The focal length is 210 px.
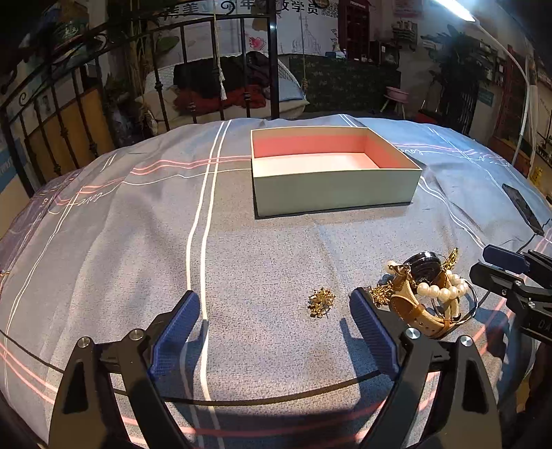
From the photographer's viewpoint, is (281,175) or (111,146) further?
(111,146)

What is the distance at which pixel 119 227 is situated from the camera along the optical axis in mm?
207

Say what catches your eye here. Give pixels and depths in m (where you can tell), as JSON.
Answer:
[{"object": "pale green box", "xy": [331, 187], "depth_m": 0.208}, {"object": "small gold brooch", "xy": [320, 302], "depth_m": 0.141}, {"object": "pearl bracelet", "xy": [443, 290]}, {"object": "thin black cable", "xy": [242, 402]}, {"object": "dark phone", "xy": [522, 210]}, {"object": "tan strap", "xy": [419, 276], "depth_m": 0.133}]

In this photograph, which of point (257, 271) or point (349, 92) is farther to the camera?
point (349, 92)

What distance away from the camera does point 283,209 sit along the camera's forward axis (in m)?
0.221

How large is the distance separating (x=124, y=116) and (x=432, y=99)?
3.686 meters

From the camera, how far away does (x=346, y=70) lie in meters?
1.937

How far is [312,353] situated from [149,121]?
1427 millimetres

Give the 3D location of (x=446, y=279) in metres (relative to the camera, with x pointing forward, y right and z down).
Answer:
(0.126, 0.138, 0.038)

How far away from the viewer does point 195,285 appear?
0.503ft

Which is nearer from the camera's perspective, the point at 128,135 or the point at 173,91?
the point at 173,91

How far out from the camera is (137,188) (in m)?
0.262

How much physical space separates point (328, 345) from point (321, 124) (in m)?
0.459

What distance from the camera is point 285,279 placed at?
16.2 centimetres

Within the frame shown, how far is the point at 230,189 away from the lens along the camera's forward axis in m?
0.262

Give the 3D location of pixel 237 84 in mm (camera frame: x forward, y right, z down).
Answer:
(1216, -268, -1046)

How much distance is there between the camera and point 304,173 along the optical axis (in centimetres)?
19.4

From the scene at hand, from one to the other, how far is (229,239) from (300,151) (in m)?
0.210
